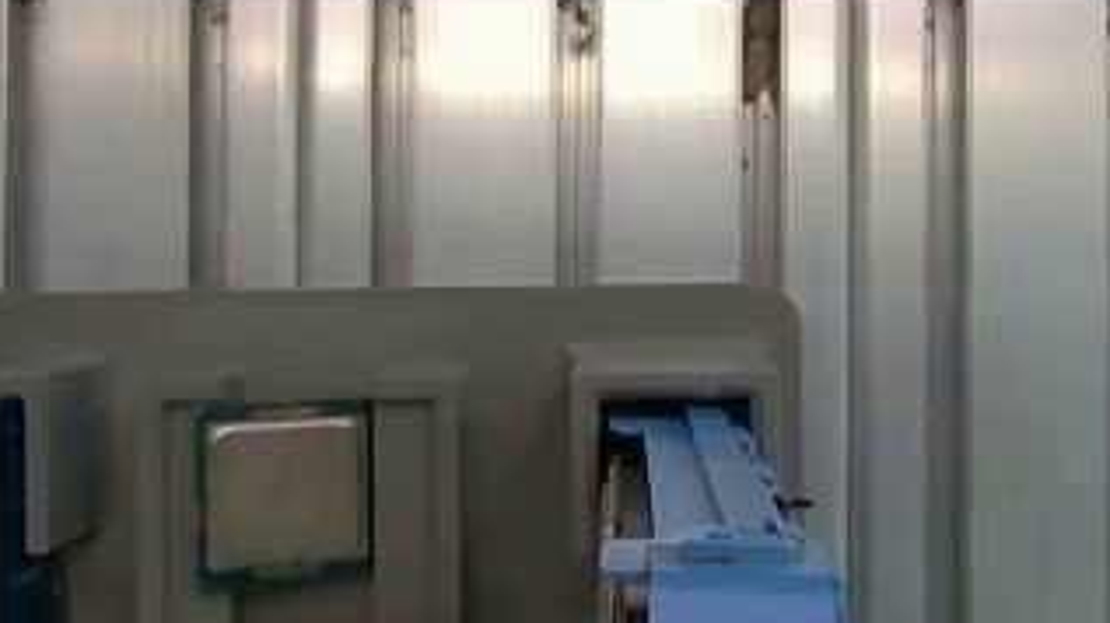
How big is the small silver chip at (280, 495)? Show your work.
Physical size ≈ 3.3 cm
Edge pixels: (201, 495), (365, 495)
Size in pixels = 365 - 201 = 164 px
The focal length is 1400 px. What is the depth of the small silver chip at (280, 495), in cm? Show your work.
Distance = focal length · physical size / size in pixels = 1400 · 3.3 / 164 = 28.2 cm
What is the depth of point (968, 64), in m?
0.304
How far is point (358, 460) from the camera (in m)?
0.284
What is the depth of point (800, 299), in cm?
30.2
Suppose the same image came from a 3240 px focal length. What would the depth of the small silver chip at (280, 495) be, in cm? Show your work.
Distance = focal length · physical size / size in pixels = 3240 · 3.3 / 164 = 65.2 cm
